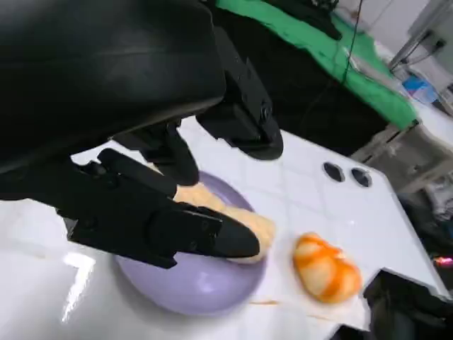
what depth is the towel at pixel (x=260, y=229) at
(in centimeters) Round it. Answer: That's 36 centimeters.
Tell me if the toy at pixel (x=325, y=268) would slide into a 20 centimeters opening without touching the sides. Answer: yep
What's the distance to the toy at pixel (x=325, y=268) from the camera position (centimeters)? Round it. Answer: I'd estimate 37 centimeters.
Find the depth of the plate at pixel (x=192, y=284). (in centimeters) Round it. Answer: Maybe 32 centimeters.
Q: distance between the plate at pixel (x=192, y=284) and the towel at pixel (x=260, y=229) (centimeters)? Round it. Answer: I get 11 centimeters.
